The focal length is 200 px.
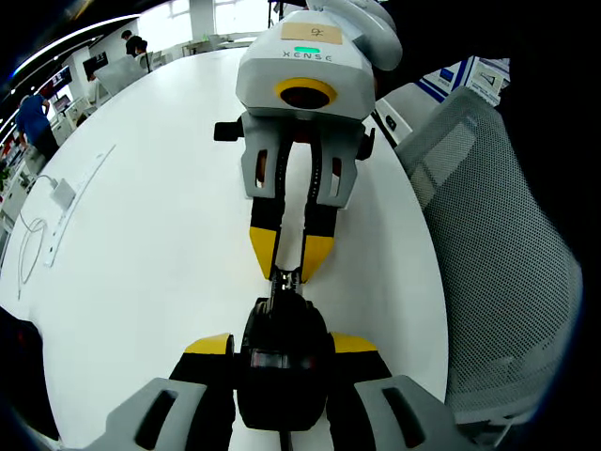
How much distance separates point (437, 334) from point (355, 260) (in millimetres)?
131

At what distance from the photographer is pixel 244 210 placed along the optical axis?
0.697ft

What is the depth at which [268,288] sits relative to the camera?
0.572ft

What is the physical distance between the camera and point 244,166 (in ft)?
0.441

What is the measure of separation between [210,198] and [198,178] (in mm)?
45

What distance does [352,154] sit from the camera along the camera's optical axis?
0.127 meters

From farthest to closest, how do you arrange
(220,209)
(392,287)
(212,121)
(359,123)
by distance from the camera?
(212,121), (220,209), (392,287), (359,123)

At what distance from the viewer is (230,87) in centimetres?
41.3

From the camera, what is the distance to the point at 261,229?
148 mm

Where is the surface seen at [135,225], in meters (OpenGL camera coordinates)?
(-0.192, 0.016, -0.194)

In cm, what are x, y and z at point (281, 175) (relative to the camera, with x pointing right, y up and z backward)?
(-0.7, 4.7, -14.1)

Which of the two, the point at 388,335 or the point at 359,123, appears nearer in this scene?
the point at 359,123

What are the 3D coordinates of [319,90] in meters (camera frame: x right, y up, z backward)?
(0.012, 0.063, -0.067)

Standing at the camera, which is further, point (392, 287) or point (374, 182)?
point (374, 182)

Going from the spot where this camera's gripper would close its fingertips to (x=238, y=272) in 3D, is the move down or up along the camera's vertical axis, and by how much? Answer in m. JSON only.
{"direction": "up", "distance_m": 0.027}

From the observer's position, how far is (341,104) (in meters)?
0.081

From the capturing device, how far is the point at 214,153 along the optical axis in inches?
10.23

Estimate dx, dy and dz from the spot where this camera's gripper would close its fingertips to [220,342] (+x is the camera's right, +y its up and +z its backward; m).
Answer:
(-0.040, 0.005, 0.026)

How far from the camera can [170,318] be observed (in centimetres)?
15.2

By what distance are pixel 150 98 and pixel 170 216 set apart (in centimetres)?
61.2

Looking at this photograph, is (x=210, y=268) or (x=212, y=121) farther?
(x=212, y=121)

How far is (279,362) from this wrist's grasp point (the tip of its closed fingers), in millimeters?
42

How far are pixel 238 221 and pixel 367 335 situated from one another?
17.1 centimetres

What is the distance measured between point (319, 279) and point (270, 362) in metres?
0.114

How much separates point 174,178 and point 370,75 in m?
0.262

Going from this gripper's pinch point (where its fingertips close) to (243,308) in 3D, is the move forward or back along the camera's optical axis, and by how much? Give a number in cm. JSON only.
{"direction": "forward", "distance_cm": 4.9}

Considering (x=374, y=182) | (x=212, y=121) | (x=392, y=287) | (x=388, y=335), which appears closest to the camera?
(x=388, y=335)
